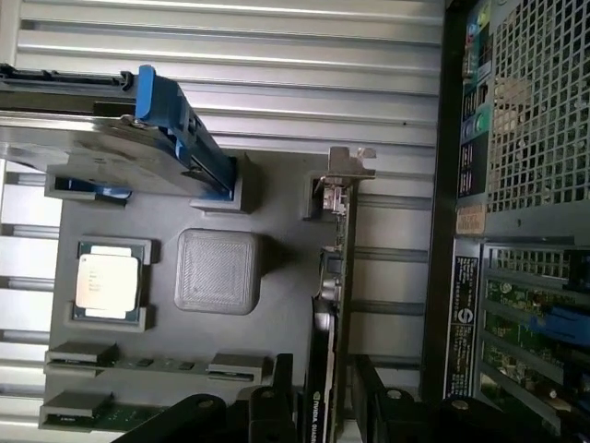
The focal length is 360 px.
In camera coordinates, the spot at (148, 328) has a depth of 26.2cm.
Of the grey fixture tray at (277, 231) and the gpu at (337, 268), the more distant from the viewpoint is the grey fixture tray.
From the viewpoint of this photo, the spot at (535, 63) is 17.5cm away.
The scene depth at the spot at (279, 134) is 27.6cm.
From where the picture was taken, the spot at (155, 329) is about 26.2cm away.
The distance separating the grey fixture tray at (277, 231) and the spot at (155, 329) is roughly 11.3cm.
From the gpu at (337, 268) to the spot at (279, 134) it is 12.8cm.
